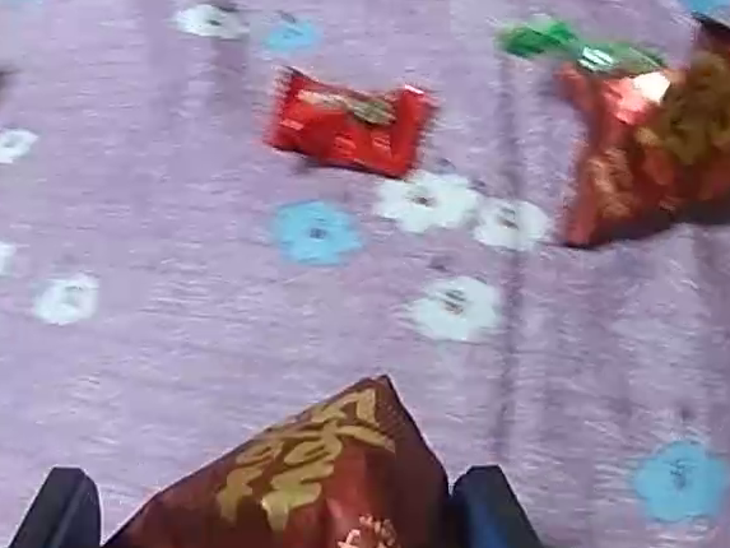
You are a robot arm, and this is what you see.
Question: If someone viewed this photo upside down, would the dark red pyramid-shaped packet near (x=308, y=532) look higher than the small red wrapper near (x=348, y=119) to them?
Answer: yes

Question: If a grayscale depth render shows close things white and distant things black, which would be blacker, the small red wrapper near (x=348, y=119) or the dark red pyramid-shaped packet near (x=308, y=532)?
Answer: the small red wrapper

